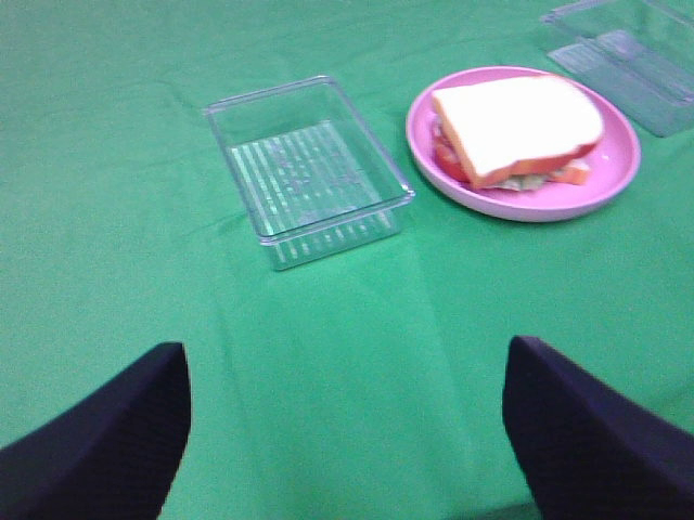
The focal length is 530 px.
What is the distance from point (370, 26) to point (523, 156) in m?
0.338

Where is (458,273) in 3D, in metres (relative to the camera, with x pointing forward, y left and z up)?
(0.440, -0.093, -0.031)

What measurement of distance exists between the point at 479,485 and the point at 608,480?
286 millimetres

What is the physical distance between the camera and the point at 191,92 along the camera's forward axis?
24.22 inches

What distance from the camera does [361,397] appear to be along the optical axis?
37.3cm

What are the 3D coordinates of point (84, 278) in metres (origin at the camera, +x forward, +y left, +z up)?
(0.445, 0.215, -0.035)

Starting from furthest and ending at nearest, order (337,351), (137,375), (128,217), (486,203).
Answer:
(128,217), (486,203), (337,351), (137,375)

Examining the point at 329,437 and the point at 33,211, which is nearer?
the point at 329,437

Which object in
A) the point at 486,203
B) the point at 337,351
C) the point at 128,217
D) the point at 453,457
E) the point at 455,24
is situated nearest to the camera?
the point at 453,457

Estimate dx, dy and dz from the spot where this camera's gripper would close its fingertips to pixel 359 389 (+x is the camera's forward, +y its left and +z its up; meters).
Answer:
(0.256, -0.010, -0.076)

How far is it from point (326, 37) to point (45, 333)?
1.565ft

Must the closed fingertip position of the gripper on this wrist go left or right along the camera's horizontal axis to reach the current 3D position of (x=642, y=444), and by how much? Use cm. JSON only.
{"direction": "right", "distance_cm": 4.2}

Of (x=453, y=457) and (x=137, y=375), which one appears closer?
(x=137, y=375)

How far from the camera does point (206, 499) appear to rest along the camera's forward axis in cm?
33.3

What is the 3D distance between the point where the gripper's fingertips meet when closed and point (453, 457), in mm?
261

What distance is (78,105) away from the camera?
0.603m

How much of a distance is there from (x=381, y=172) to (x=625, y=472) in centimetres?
42.5

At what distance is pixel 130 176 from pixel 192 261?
0.439ft

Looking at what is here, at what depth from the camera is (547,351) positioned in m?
0.109

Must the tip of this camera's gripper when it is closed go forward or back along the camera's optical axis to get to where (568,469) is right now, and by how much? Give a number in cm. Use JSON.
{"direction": "back", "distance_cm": 2.8}

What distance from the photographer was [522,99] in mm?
513

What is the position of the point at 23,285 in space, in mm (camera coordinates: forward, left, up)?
(442, 263, -40)

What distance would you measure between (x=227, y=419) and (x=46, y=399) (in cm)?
13.0

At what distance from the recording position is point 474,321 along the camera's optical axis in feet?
1.348

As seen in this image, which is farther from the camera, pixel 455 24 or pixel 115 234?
pixel 455 24

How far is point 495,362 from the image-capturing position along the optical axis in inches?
15.27

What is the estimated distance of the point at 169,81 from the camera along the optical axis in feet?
2.064
